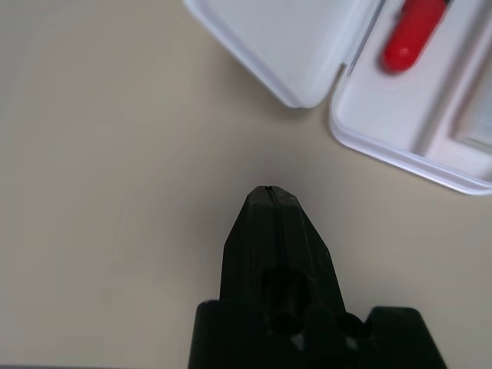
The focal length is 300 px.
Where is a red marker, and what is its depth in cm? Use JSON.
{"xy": [420, 14], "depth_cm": 13.8}
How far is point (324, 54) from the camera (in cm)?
15.0
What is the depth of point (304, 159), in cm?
15.3
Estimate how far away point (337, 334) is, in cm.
5.7
